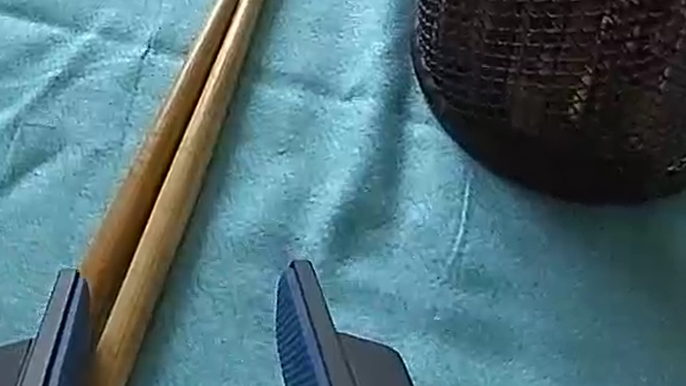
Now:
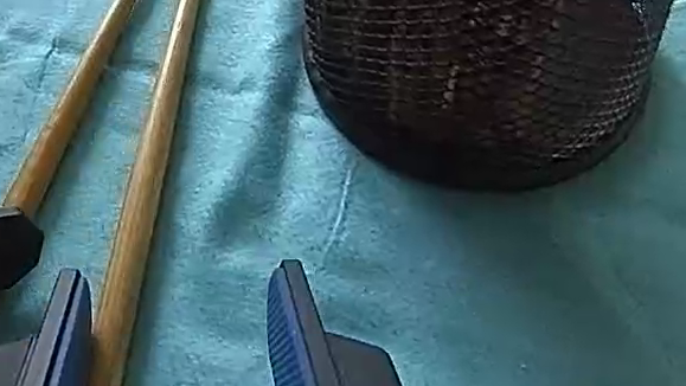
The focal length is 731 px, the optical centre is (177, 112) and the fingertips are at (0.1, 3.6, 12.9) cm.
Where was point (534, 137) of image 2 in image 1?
[654, 150]
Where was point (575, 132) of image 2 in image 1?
out of view
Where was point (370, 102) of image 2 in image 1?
[490, 111]
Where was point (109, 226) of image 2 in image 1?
[223, 236]
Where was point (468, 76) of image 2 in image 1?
[601, 86]
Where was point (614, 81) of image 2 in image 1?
out of view
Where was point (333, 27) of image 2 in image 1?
[454, 33]
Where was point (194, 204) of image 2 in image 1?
[311, 215]
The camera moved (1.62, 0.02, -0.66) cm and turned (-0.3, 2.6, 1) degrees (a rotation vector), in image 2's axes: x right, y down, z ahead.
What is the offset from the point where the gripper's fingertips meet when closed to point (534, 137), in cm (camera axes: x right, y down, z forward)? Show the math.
Match in image 1: (654, 150)
Lens distortion: too large to triangulate
Depth by eye ~ 12.3 cm
Right of the camera ~ 6.6 cm
Down from the camera ~ 0.5 cm
Offset = (right, down, depth) - fingertips = (6.6, 0.5, 12.3) - (0.1, 3.6, 12.9) = (6.5, -3.1, -0.6) cm
Would the fingertips close on that exact spot? no
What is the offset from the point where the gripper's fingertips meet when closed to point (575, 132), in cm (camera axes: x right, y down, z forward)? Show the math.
Match in image 1: out of view, so can't triangulate
Depth by eye ~ 12.3 cm
Right of the camera ~ 7.5 cm
Down from the camera ~ 0.4 cm
Offset = (right, down, depth) - fingertips = (7.5, 0.4, 12.3) - (0.1, 3.6, 12.9) = (7.4, -3.2, -0.6) cm
Would the fingertips close on that exact spot? no
